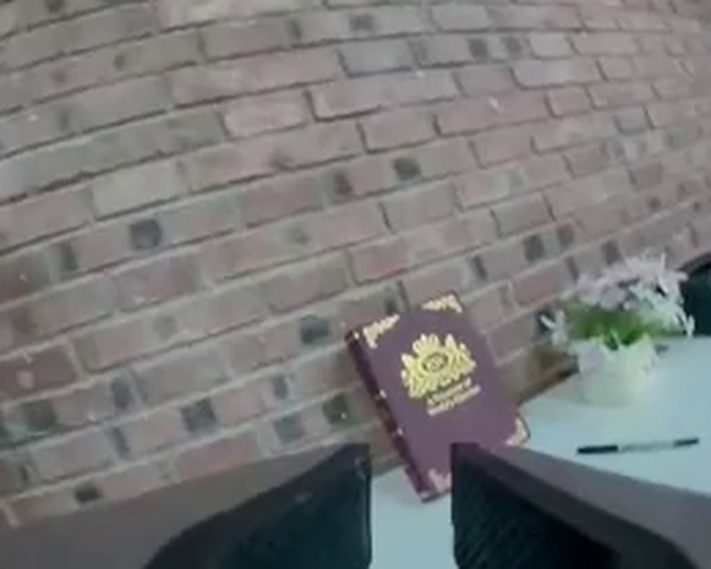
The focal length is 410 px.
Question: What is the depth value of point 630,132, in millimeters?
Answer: Approximately 700 mm

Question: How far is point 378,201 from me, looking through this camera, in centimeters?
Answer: Approximately 56.5 cm

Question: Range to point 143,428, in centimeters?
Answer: Approximately 49.2 cm

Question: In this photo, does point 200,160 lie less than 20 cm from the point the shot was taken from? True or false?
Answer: False

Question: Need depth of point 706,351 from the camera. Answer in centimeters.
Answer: Approximately 51.5 cm

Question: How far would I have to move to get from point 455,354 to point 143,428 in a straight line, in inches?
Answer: Approximately 15.9 in

